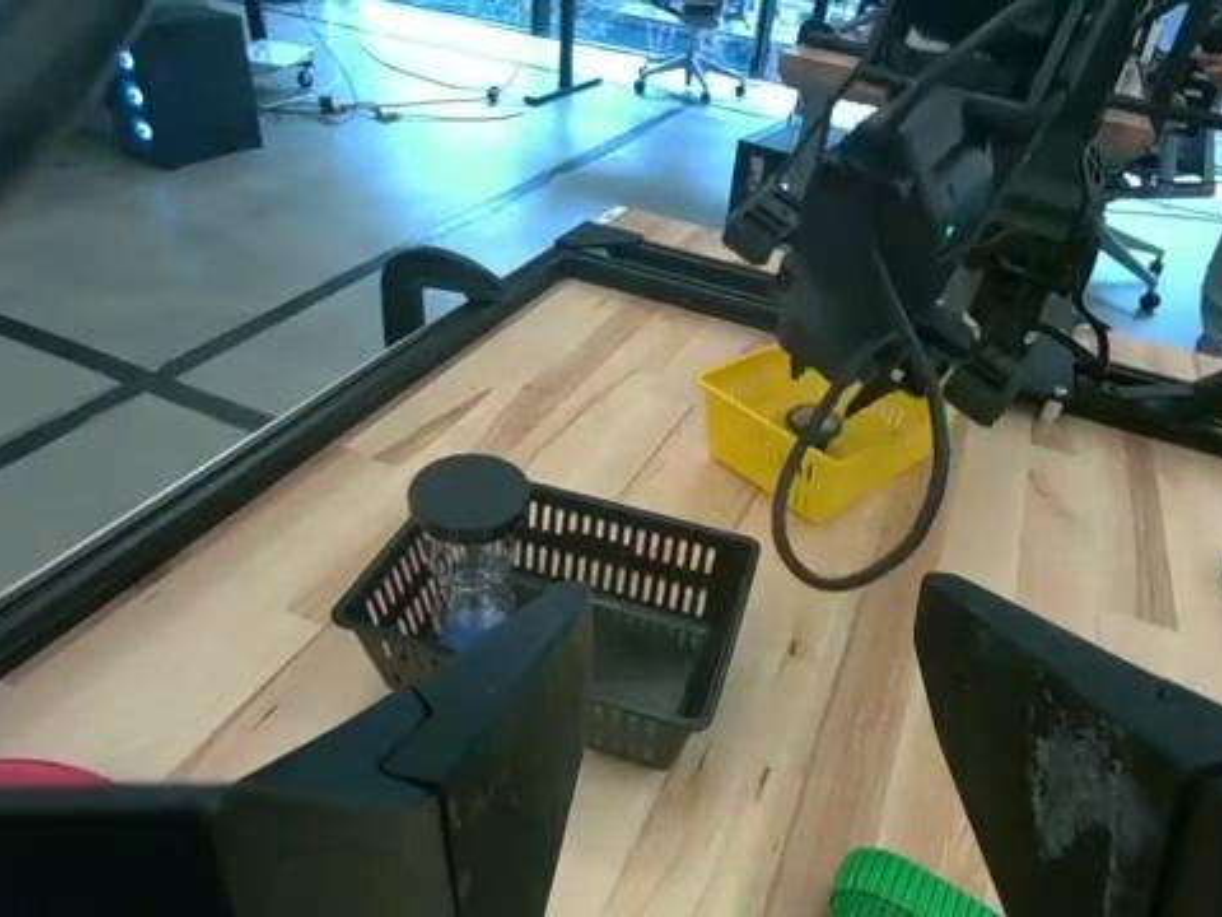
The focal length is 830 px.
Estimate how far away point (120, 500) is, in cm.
165.4
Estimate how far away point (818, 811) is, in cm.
33.7
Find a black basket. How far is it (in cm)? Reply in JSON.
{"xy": [665, 569], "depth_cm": 39.9}
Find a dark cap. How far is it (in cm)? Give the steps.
Location: (472, 487)
Edge pixels: (408, 497), (528, 497)
Size in pixels = 528 − 408 = 120 px
Physical size ≈ 4.4 cm
Depth = focal length × physical size / size in pixels = 830 × 4.4 / 120 = 30.4 cm
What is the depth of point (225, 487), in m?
0.436
